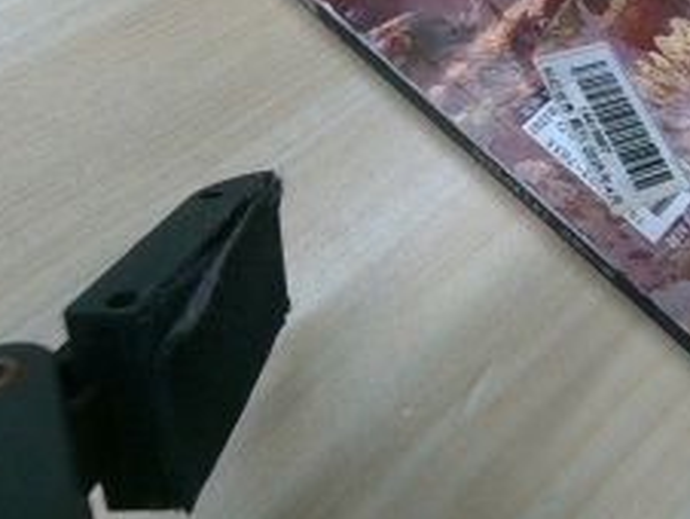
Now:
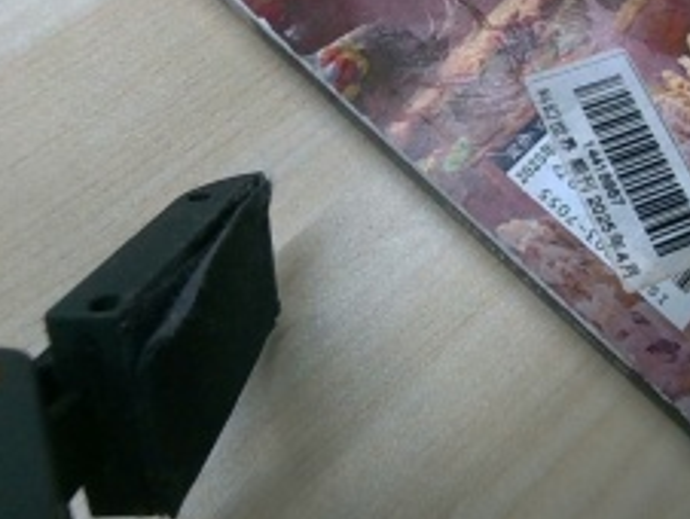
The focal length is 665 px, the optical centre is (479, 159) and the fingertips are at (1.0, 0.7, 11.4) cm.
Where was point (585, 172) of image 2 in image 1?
[581, 128]
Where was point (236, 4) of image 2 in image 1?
out of view
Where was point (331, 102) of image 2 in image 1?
[380, 70]
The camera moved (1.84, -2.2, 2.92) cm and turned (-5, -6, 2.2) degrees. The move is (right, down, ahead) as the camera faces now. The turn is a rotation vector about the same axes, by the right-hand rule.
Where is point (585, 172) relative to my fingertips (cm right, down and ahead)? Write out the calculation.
Match in image 1: (581, 128)
Lens distortion: small
Corrected for the turn = (581, 128) rotated by (5, 6, -2.2) degrees = (652, 63)
Disparity in y = 63 - 172 = -109 px
Pixels from centre = 63 - 159 = -96 px
Depth = (focal length · move down - pixels from centre · move ahead) / disparity = (665 · (-2.2) - (-96) · 2.92) / (-109) = (-1463 - (-280.32)) / (-109) = -1182.68 / (-109) = 10.9 cm
Right of the camera = (x - centre x) · depth / focal length = (585 - 479) · 10.9 / 665 = 1.7 cm
Down from the camera = (y - centre y) · depth / focal length = (172 - 159) · 10.9 / 665 = 0.2 cm
Offset = (right, down, depth) - fingertips = (1.7, 0.2, 10.9) - (1.0, 0.7, 11.4) = (0.7, -0.5, -0.5) cm
If I closed now, would that point be between the fingertips? yes
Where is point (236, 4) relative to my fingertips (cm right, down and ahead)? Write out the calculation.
Match in image 1: out of view, so can't triangulate
Depth ≈ 12.2 cm
Right of the camera = (x - centre x) · depth / focal length = (236 - 479) · 12.2 / 665 = -4.5 cm
Down from the camera = (y - centre y) · depth / focal length = (4 - 159) · 12.2 / 665 = -2.8 cm
Offset = (right, down, depth) - fingertips = (-4.5, -2.8, 12.2) - (1.0, 0.7, 11.4) = (-5.5, -3.5, 0.8) cm
If I closed now, would that point be between the fingertips? no
